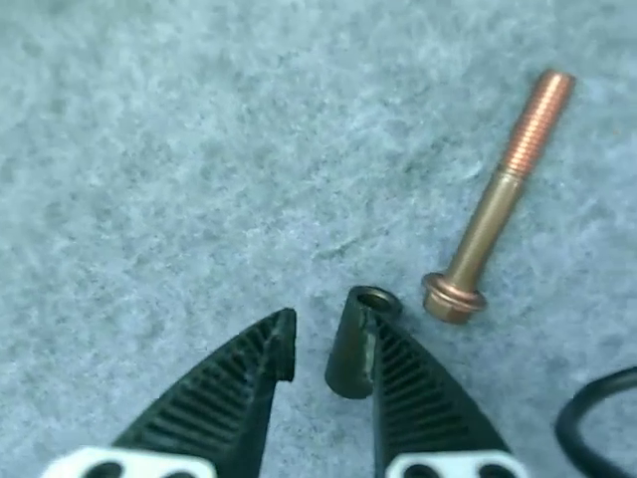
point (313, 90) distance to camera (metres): 0.13
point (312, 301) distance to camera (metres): 0.15
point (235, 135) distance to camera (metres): 0.14
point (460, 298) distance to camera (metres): 0.13
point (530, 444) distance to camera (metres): 0.16
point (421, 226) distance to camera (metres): 0.14
